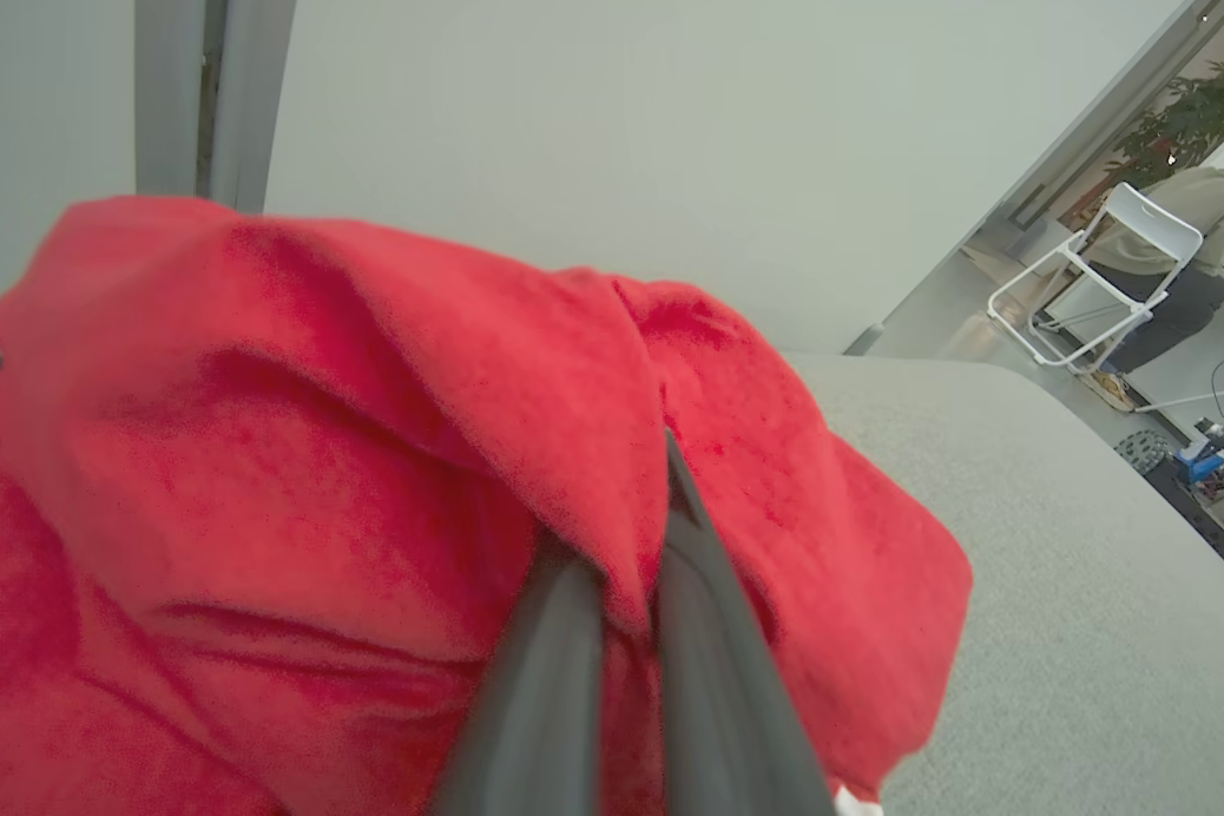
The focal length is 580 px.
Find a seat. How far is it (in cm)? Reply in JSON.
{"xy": [1130, 206], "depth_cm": 205.9}
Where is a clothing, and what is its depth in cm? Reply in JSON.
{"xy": [1203, 195], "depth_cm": 195.8}
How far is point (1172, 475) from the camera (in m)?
1.641
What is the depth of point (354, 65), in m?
0.403
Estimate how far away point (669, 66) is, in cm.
49.2
